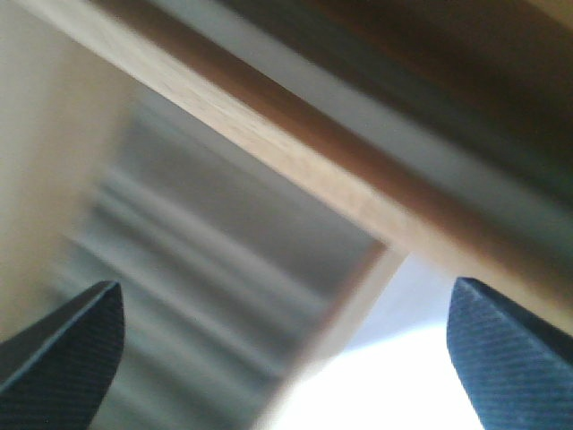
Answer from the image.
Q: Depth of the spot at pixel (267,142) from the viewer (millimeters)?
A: Roughly 184 mm.
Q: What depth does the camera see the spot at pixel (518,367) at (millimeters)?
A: About 85 mm from the camera.
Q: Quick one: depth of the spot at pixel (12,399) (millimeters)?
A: Estimated at 69 mm.
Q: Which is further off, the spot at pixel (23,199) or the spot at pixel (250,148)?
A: The farther one is the spot at pixel (23,199).
